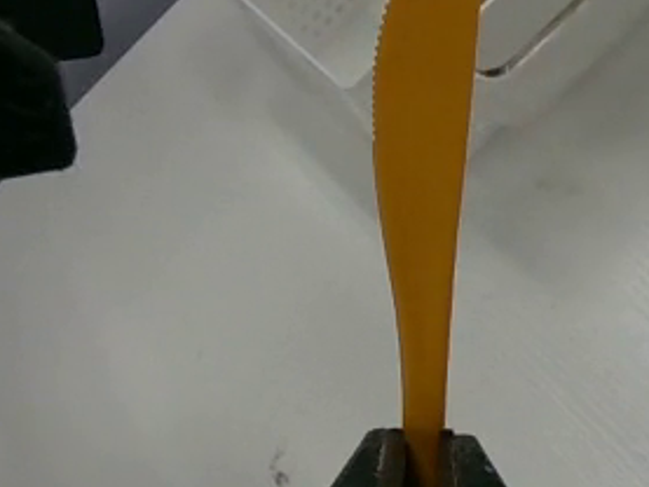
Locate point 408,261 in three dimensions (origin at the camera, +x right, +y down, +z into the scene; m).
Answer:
(0.013, 0.003, 0.138)

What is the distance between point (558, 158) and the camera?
1.417 feet

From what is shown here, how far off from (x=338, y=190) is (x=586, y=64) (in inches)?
5.56

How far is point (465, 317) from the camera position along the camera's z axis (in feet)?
1.387

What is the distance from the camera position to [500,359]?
0.408 meters

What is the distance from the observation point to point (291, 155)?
0.505 meters

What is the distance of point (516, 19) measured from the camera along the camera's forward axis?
334 mm

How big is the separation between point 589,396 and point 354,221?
151mm

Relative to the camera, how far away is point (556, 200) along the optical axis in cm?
42.5

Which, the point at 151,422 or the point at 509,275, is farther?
the point at 151,422

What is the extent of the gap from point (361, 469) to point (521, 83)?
0.939ft

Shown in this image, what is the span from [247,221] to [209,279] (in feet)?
0.121

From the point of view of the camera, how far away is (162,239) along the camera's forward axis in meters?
0.524

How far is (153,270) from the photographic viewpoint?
1.701 ft

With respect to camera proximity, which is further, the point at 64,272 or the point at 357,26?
the point at 64,272

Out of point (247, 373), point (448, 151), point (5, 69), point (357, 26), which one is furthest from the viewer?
point (357, 26)

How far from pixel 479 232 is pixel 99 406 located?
0.731 feet

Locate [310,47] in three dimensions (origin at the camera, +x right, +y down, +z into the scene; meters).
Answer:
(-0.006, -0.105, 0.513)

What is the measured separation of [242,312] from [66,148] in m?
0.373

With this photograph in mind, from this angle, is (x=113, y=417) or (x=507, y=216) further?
(x=113, y=417)

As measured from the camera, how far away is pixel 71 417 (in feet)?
1.660

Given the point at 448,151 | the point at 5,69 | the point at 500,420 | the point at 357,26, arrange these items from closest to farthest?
the point at 5,69
the point at 448,151
the point at 500,420
the point at 357,26

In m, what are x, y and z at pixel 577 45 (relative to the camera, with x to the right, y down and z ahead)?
(0.106, -0.083, 0.386)
